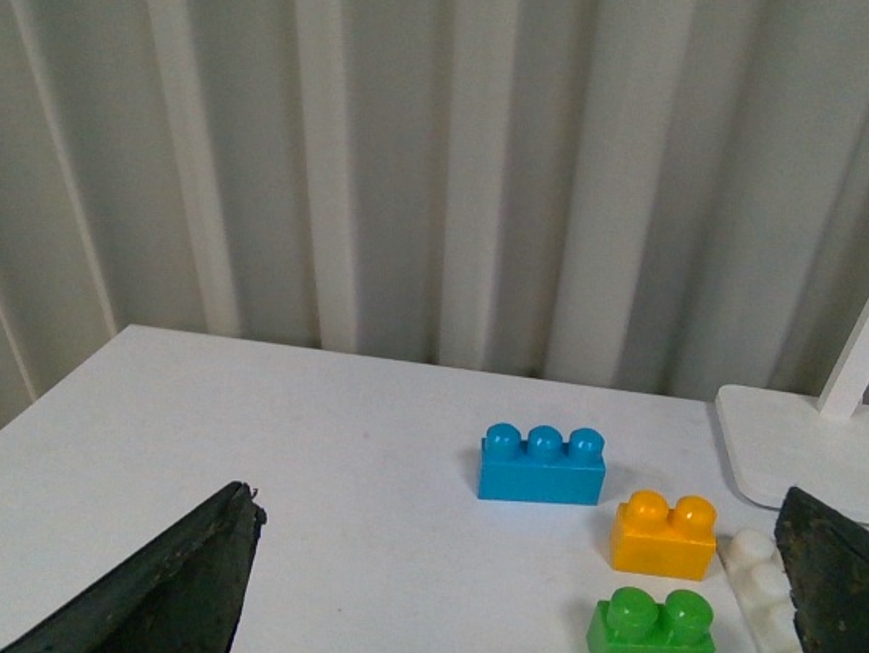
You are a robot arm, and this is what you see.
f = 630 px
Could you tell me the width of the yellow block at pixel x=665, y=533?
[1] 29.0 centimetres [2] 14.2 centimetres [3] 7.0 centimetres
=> [3]
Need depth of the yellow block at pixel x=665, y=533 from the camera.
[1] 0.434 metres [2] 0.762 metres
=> [1]
